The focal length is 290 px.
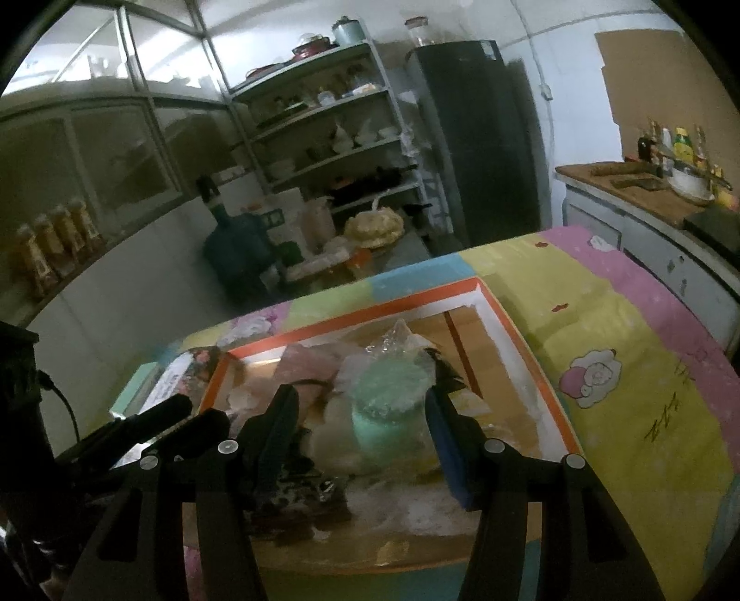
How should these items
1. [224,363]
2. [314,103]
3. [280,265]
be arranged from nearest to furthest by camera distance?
1. [224,363]
2. [280,265]
3. [314,103]

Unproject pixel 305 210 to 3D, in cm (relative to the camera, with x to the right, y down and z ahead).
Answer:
(-28.4, -51.4, 130.8)

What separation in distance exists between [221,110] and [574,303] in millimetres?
2356

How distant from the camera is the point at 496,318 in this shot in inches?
9.07

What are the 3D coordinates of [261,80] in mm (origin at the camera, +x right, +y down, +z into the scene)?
(-663, -1515, 1277)

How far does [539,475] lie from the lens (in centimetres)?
6.3

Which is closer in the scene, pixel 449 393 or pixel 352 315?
pixel 449 393

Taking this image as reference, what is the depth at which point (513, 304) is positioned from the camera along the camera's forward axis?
0.856 feet

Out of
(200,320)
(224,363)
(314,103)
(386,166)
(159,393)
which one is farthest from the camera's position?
(386,166)

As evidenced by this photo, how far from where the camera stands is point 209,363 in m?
0.285

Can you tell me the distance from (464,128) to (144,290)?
5.799 ft

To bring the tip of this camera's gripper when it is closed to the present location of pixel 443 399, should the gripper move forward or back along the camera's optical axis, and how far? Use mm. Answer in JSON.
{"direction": "back", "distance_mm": 26}

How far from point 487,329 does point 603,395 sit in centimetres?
12.4

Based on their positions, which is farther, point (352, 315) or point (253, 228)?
point (253, 228)

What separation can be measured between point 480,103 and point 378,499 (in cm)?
189.8

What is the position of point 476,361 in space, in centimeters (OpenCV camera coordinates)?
(9.3, 3.8, 22.3)

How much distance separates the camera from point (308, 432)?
182 mm

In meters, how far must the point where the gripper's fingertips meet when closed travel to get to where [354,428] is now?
0.044

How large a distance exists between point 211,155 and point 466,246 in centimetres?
177.4

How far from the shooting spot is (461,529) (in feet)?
0.363

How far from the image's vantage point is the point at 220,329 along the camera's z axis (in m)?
0.450

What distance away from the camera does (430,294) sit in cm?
27.1

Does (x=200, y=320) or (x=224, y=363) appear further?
(x=200, y=320)

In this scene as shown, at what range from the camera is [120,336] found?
0.521 meters

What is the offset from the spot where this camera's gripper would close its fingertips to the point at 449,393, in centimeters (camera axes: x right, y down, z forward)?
(5.1, 1.1, 3.7)

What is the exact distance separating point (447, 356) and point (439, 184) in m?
1.976

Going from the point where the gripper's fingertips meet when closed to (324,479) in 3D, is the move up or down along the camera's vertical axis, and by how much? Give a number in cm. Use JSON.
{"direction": "down", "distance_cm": 6.8}
